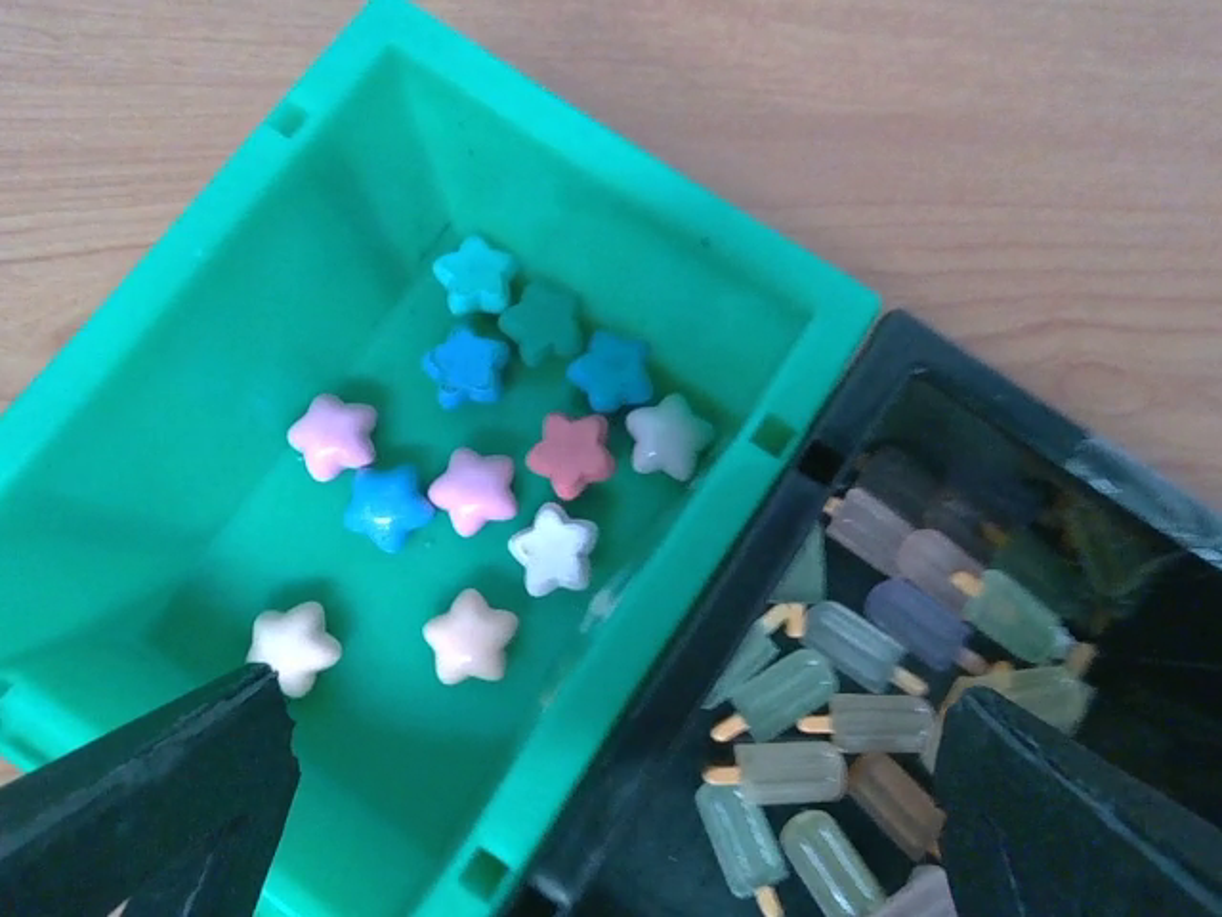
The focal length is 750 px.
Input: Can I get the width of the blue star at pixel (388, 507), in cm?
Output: approximately 2.1 centimeters
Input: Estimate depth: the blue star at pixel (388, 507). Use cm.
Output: approximately 19.8 centimeters
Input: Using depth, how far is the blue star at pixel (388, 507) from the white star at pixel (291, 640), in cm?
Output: approximately 4.1 centimeters
